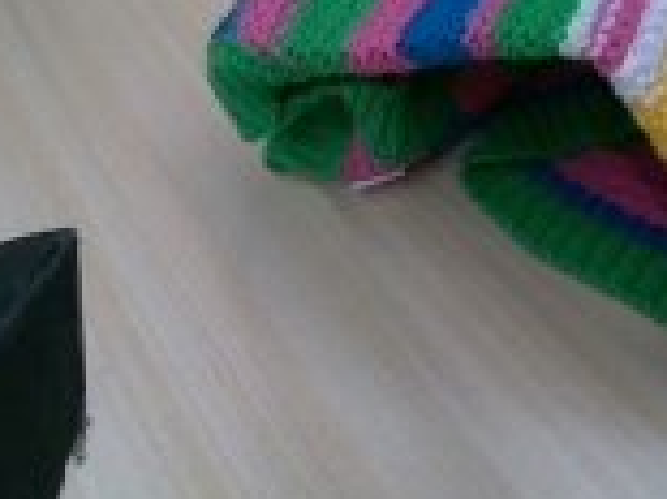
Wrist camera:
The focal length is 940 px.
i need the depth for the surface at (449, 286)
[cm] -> approximately 23.1 centimetres
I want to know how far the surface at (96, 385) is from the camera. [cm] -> approximately 23.1 centimetres
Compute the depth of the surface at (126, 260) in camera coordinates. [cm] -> approximately 24.7 centimetres
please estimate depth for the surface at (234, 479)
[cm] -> approximately 21.4 centimetres
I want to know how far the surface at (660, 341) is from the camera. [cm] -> approximately 21.7 centimetres
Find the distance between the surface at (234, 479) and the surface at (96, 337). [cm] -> approximately 5.3 centimetres
